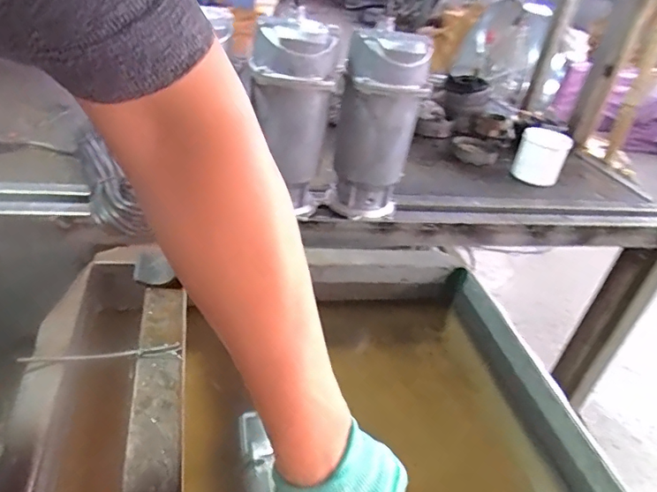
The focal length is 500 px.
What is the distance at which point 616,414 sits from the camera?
5.491 feet

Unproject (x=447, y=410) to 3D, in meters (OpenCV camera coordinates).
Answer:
(0.171, 0.237, 0.717)

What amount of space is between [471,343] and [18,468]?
57.6 cm

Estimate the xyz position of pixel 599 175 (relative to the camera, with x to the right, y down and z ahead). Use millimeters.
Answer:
(689, -181, 1266)

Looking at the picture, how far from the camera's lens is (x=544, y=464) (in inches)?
24.04

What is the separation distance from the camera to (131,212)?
2.314 ft

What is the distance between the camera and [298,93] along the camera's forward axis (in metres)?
0.77

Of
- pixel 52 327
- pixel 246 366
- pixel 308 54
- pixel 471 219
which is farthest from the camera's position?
pixel 471 219

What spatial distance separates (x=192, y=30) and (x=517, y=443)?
0.62 meters

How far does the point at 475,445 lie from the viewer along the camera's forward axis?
682mm

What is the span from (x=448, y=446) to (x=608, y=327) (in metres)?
0.80

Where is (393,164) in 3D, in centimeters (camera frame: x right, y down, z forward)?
(10.7, -13.5, 82.0)

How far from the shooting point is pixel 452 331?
758 millimetres

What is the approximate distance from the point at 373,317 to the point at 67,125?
0.83 meters

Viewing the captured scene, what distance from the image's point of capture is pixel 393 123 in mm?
767

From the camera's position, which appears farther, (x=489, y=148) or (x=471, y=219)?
(x=489, y=148)

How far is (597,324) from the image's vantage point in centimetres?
130.5

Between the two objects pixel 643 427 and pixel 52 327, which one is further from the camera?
pixel 643 427

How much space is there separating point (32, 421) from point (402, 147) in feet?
2.01

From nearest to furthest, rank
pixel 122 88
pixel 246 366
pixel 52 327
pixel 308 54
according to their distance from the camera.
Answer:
pixel 122 88 < pixel 246 366 < pixel 52 327 < pixel 308 54

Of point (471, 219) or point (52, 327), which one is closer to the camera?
point (52, 327)

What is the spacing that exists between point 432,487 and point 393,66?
60.4cm

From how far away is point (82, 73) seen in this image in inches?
10.20
